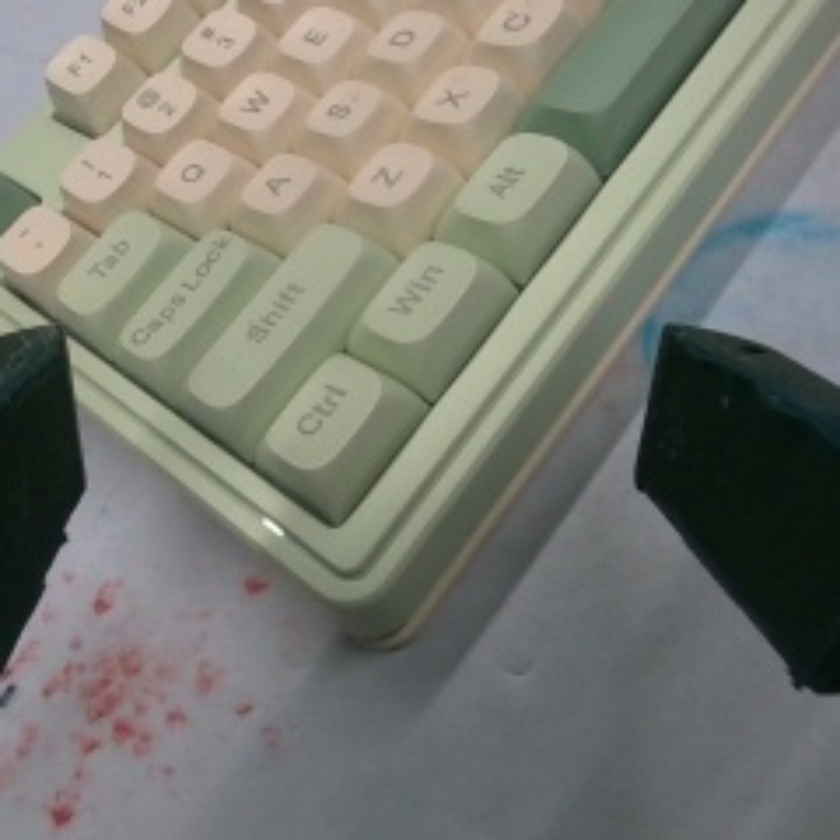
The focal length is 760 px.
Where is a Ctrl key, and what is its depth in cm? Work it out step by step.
Position in the image: (334, 425)
Edge pixels: (290, 495), (382, 375)
Apparent span = √((382 − 290)² + (495 − 375)²) = 151 px
Physical span ≈ 2.2 cm
Distance from the camera = focal length × physical span / apparent span = 760 × 2.2 / 151 = 11.1 cm
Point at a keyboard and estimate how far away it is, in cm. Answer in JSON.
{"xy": [351, 225], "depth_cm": 12.9}
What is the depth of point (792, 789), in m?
0.094
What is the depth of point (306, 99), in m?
0.145
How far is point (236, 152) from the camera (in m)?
0.148
